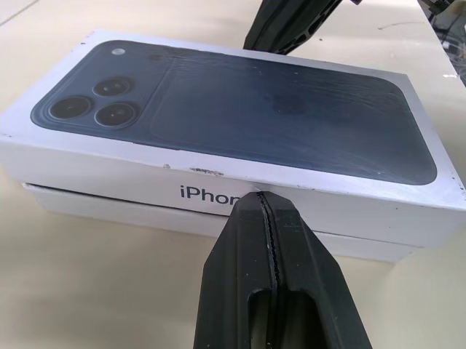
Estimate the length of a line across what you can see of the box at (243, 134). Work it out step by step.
Real span: about 17.2 cm
Opposite edges: (20, 98), (454, 168)
Apparent span = sqrt((454 - 20)^2 + (168 - 98)^2) = 440 px
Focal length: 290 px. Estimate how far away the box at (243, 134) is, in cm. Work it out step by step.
Depth = focal length * real span / apparent span = 290 * 17.2 / 440 = 11.3 cm
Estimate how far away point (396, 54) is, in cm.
26.9
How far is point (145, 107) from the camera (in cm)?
11.5
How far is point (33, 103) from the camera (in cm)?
11.2
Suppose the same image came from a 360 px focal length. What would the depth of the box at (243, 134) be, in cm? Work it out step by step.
Depth = focal length * real span / apparent span = 360 * 17.2 / 440 = 14.1 cm
